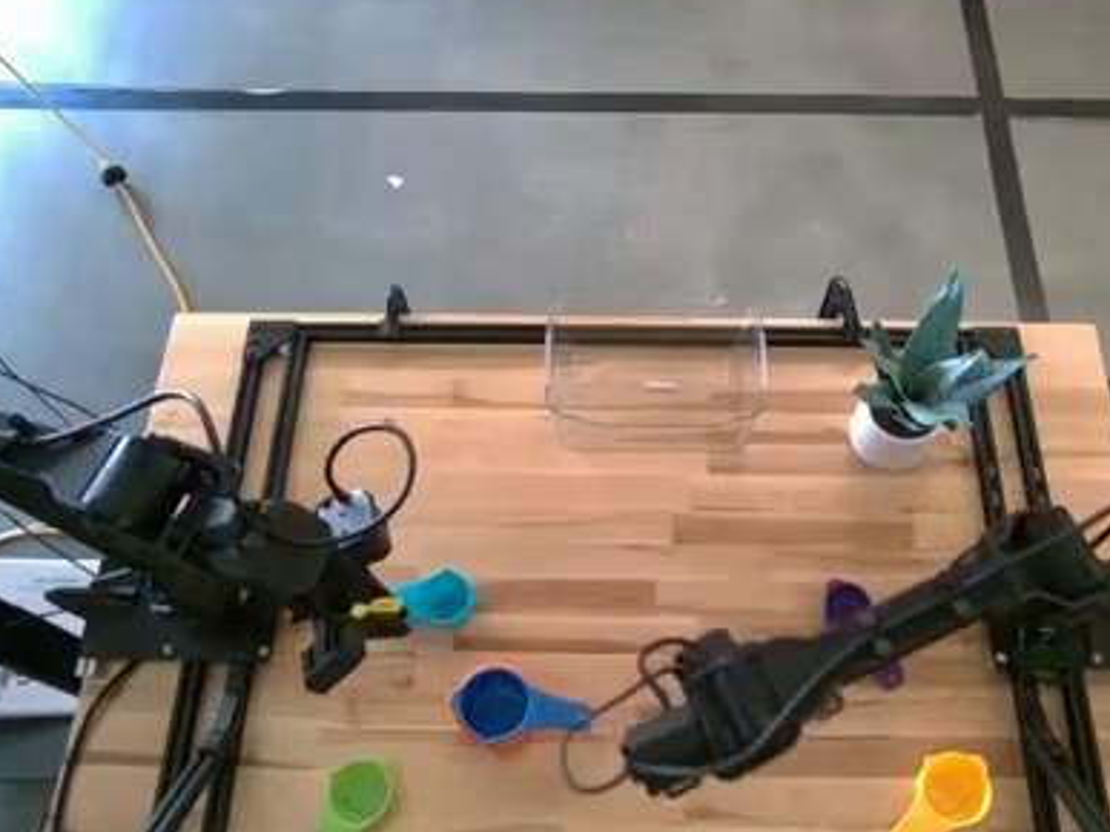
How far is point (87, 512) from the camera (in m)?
0.62
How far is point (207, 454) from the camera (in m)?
0.65
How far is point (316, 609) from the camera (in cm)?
72.5
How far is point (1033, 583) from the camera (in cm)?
68.8
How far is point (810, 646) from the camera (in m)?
0.65
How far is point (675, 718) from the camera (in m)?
0.72
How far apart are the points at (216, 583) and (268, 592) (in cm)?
25.3
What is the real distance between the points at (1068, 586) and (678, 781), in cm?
32.6
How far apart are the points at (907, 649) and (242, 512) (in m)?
0.46
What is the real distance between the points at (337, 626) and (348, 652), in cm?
2.5
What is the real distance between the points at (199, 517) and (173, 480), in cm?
3.2
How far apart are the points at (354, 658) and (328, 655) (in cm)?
1.9
